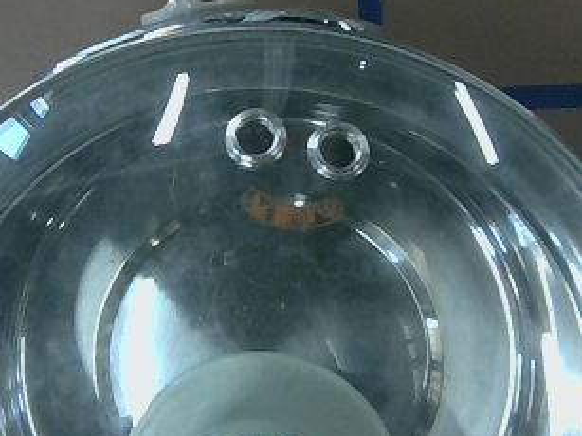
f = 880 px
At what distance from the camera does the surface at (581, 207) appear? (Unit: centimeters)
23.5 cm.
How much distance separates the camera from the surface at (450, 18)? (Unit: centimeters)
36.3 cm.
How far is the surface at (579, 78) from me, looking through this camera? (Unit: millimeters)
366 mm.
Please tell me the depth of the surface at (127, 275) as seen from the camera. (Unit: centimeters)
28.0 cm.
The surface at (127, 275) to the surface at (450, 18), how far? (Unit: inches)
7.0 in.
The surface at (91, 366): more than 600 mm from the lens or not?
No.
